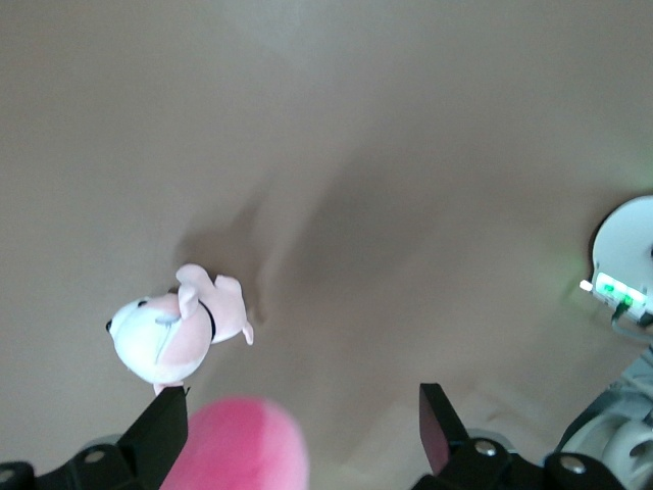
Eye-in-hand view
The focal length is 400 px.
**Is the tool tip left of the pink toy at (164, 334)? Yes or no?**
no

**How much distance separates the camera from the pink toy at (164, 334)?**
43 centimeters

